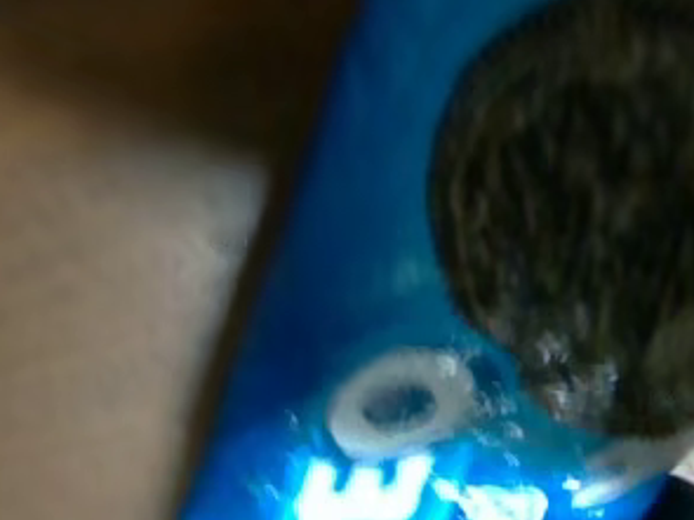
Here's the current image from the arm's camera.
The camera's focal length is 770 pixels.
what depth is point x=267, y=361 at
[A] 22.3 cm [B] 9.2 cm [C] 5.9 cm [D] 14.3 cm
[B] 9.2 cm

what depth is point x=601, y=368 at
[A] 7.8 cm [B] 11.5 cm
[A] 7.8 cm

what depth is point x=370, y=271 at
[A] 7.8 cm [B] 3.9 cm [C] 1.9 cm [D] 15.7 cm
[A] 7.8 cm

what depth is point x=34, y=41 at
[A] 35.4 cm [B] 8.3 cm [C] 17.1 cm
[B] 8.3 cm

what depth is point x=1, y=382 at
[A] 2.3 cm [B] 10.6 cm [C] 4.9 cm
[B] 10.6 cm

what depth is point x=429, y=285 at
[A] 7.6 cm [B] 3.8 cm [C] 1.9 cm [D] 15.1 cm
[A] 7.6 cm

